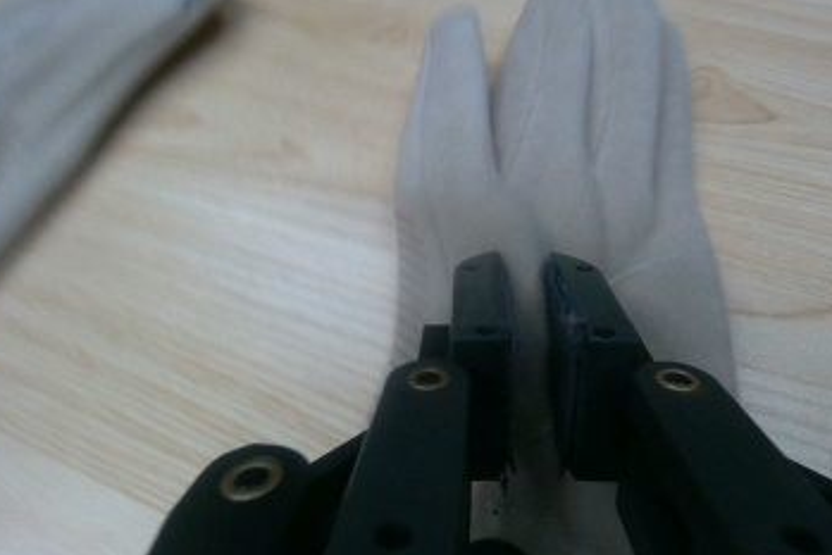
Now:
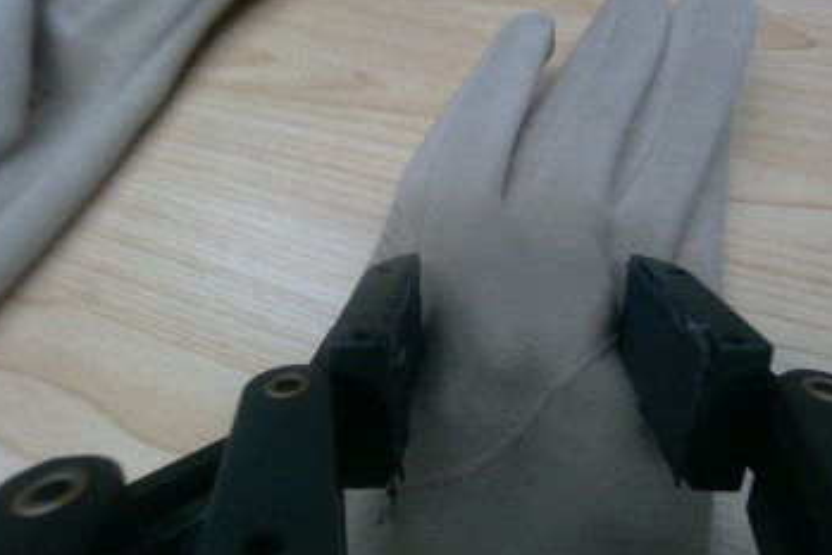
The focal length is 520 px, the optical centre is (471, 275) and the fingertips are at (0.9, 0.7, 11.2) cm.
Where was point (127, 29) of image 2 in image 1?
[39, 97]
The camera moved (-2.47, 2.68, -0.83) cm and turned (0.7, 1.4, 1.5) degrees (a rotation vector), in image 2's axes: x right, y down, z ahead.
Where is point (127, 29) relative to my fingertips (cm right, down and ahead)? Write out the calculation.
Match in image 1: (39, 97)
Lens distortion: small
With the camera's turn undone = (39, 97) rotated by (-0.7, -1.4, -1.5) degrees = (14, 112)
Parallax in x = 14 - 127 = -113 px
Pixels from centre = 14 - 471 = -457 px
Depth = (focal length * move right - pixels from centre * move ahead) / parallax = (520 * (-2.47) - (-457) * (-0.83)) / (-113) = (-1284.4 - 379.31) / (-113) = -1663.71 / (-113) = 14.7 cm
Right of the camera = (x - centre x) * depth / focal length = (127 - 471) * 14.7 / 520 = -9.7 cm
Down from the camera = (y - centre y) * depth / focal length = (29 - 275) * 14.7 / 520 = -7.0 cm
From the fingertips = (right, down, depth) - fingertips = (-9.7, -7.0, 14.7) - (0.9, 0.7, 11.2) = (-10.6, -7.7, 3.5) cm
Is that point where the fingertips would close? no
